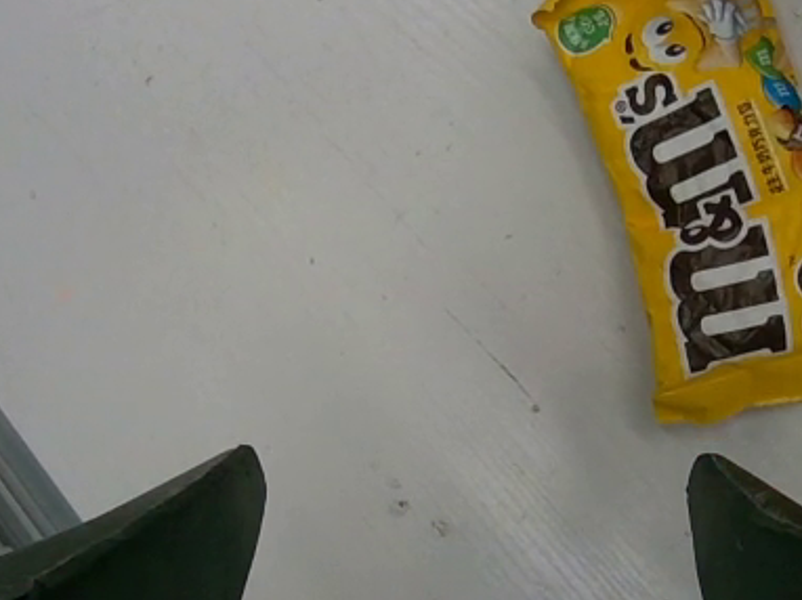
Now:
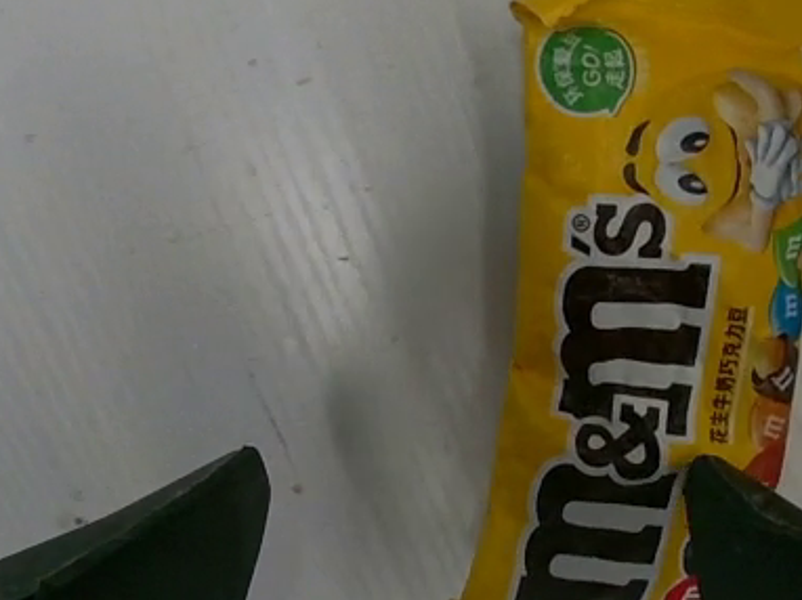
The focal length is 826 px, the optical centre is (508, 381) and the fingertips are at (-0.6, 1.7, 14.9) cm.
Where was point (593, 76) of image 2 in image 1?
[589, 28]
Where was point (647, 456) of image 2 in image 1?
[732, 223]
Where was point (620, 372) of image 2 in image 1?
[693, 186]
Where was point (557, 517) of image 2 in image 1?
[689, 289]
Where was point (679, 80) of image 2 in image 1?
[641, 5]
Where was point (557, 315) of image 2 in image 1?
[634, 170]
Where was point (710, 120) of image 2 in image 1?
[668, 14]
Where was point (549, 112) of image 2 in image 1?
[575, 60]
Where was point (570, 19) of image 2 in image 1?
[563, 5]
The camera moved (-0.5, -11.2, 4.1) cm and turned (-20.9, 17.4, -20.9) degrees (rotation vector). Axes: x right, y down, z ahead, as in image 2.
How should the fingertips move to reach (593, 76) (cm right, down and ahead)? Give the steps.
Same point in image 1: (589, 28)
Lens distortion: small
With the camera's turn undone = (589, 28) rotated by (20.9, -17.4, 20.9) degrees = (545, -383)
Parallax in y = -383 − 76 = -459 px
Pixels from centre = -383 − 381 = -764 px
Depth = (focal length × move down − pixels from centre × move ahead) ÷ parallax = (826 × (-11.2) − (-764) × 4.1) ÷ (-459) = (-9251.2 − (-3132.4)) ÷ (-459) = -6118.8 ÷ (-459) = 13.3 cm
Right of the camera = (x − centre x) × depth ÷ focal length = (593 − 508) × 13.3 ÷ 826 = 1.4 cm
Down from the camera = (y − centre y) × depth ÷ focal length = (76 − 381) × 13.3 ÷ 826 = -4.9 cm
Offset = (right, down, depth) − fingertips = (1.4, -4.9, 13.3) − (-0.6, 1.7, 14.9) = (2.0, -6.6, -1.6) cm
If I closed now, would that point be between the fingertips? no
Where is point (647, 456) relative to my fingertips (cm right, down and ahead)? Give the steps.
Same point in image 1: (732, 223)
Lens distortion: small
With the camera's turn undone = (732, 223) rotated by (20.9, -17.4, 20.9) degrees = (593, -50)
Parallax in y = -50 − 456 = -506 px
Pixels from centre = -50 − 381 = -431 px
Depth = (focal length × move down − pixels from centre × move ahead) ÷ parallax = (826 × (-11.2) − (-431) × 4.1) ÷ (-506) = (-9251.2 − (-1767.1)) ÷ (-506) = -7484.1 ÷ (-506) = 14.8 cm
Right of the camera = (x − centre x) × depth ÷ focal length = (647 − 508) × 14.8 ÷ 826 = 2.5 cm
Down from the camera = (y − centre y) × depth ÷ focal length = (456 − 381) × 14.8 ÷ 826 = 1.3 cm
Offset = (right, down, depth) − fingertips = (2.5, 1.3, 14.8) − (-0.6, 1.7, 14.9) = (3.1, -0.4, -0.1) cm
If I closed now, would that point be between the fingertips? maybe
